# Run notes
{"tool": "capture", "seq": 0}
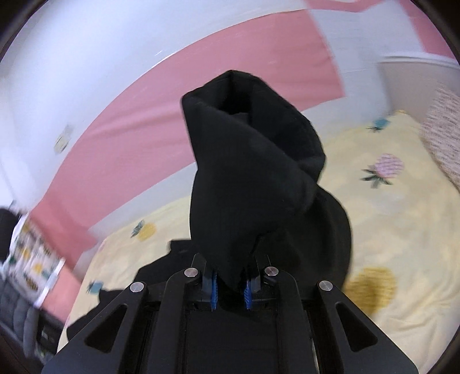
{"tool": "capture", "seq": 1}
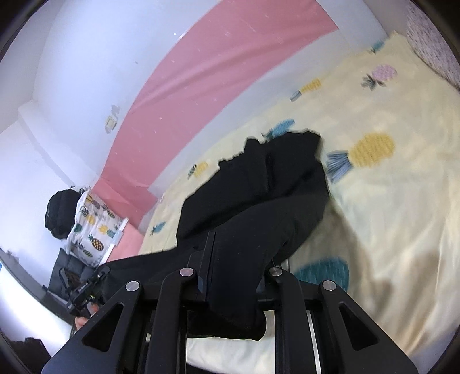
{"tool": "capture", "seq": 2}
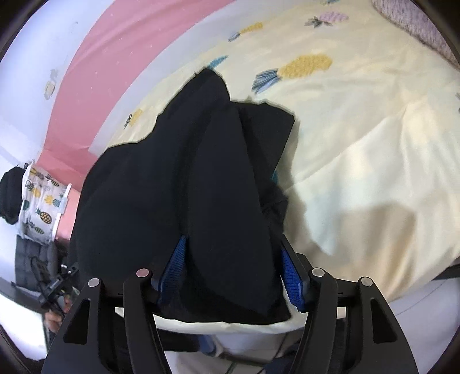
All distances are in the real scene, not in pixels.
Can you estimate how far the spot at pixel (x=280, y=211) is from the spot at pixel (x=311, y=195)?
Approximately 4.0 centimetres.
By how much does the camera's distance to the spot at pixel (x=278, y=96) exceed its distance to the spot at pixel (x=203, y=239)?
Approximately 14.6 centimetres.
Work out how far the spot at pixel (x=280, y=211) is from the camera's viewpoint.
Approximately 14.8 centimetres.
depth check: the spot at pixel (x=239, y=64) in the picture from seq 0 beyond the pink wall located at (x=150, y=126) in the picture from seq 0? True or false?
False.
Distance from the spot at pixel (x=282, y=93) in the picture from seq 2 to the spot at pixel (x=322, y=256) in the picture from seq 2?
Approximately 25.6 centimetres.
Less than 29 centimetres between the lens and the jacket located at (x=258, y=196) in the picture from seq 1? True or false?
False.
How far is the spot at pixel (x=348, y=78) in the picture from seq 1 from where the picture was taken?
Approximately 44.8 centimetres.
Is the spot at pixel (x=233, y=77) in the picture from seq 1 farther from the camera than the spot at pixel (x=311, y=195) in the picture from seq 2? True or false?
True.
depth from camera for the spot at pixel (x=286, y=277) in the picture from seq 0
Approximately 7.1 centimetres.
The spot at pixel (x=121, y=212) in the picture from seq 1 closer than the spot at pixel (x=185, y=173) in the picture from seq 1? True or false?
False.
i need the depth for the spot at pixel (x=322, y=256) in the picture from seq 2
Approximately 13.0 centimetres.
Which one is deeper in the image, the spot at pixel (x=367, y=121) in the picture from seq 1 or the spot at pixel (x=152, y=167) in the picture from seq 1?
The spot at pixel (x=152, y=167) in the picture from seq 1.
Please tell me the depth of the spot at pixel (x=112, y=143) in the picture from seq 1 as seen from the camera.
Approximately 107.9 centimetres.
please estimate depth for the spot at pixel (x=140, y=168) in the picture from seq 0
Approximately 73.3 centimetres.
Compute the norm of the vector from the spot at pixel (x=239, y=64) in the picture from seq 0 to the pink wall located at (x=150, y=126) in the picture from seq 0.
Approximately 43.8 centimetres.
